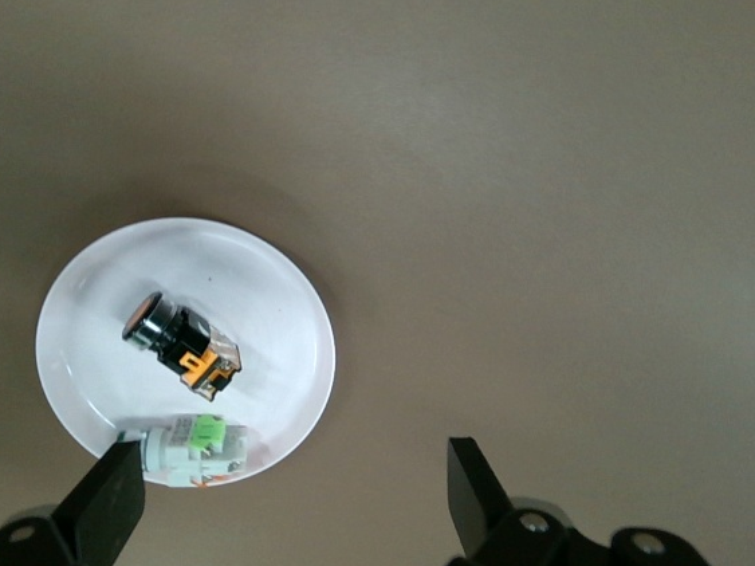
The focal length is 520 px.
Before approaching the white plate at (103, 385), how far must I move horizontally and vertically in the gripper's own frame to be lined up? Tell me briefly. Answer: It's 13.5 cm to the left and 4.3 cm down.
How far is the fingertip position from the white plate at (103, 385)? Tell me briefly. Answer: The fingertips are 22.3 cm from the white plate.
